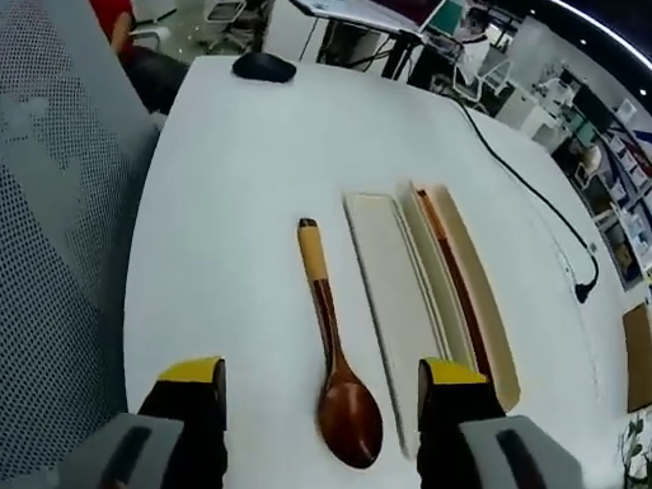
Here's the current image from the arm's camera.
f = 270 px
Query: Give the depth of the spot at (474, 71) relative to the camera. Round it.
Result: 169 centimeters
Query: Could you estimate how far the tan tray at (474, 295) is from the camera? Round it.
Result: 22 centimeters
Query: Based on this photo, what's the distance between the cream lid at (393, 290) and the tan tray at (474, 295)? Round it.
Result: 8 centimeters
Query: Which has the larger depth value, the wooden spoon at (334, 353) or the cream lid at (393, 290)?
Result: the cream lid
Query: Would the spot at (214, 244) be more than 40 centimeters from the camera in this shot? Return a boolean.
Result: false
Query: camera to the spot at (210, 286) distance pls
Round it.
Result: 17 centimeters
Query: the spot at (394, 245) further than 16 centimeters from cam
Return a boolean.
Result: true
